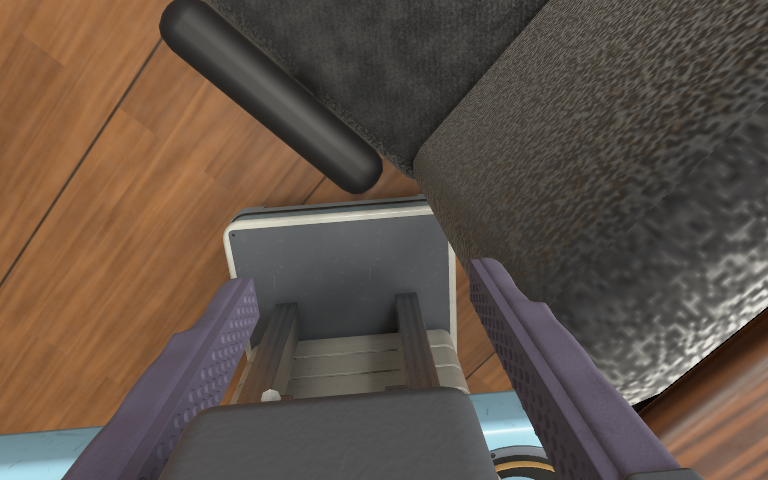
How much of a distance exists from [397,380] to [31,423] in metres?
1.330

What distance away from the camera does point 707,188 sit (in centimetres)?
17.7

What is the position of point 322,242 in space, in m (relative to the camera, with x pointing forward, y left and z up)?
(1.048, 0.147, -0.006)

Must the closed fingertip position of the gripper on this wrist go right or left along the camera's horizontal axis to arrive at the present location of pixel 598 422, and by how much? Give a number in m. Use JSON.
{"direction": "right", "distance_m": 0.049}

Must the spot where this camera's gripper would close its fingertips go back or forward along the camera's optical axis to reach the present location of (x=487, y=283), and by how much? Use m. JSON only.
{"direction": "back", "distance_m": 0.023}

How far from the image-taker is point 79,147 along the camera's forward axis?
1164mm

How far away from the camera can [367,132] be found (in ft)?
2.272

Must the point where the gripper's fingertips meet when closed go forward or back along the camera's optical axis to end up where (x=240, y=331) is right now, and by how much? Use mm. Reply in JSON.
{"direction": "back", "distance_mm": 25}

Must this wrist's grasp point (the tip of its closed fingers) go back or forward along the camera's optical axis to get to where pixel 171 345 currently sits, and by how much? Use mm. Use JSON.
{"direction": "back", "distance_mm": 46}

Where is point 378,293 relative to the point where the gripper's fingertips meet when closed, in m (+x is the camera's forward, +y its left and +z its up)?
(0.932, 0.006, -0.116)

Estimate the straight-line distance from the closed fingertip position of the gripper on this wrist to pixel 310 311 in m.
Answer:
0.971

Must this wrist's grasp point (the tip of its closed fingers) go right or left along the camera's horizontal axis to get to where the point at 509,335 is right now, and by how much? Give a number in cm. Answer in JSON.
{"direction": "right", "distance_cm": 4.2}

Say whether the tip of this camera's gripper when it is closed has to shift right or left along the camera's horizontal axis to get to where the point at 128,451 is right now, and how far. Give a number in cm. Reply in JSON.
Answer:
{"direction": "left", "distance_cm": 4.2}

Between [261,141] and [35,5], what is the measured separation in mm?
601

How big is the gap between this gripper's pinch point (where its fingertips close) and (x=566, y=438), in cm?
9.5

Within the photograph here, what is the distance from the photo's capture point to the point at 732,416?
0.598 m

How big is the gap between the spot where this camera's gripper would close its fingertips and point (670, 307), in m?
0.127

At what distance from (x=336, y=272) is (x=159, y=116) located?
62.4 centimetres

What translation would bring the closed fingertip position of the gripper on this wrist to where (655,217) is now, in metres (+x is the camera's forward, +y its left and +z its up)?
(0.017, -0.122, 0.028)

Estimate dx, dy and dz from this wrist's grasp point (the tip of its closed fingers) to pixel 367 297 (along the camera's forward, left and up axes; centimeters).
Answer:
(93.5, 3.4, -12.6)
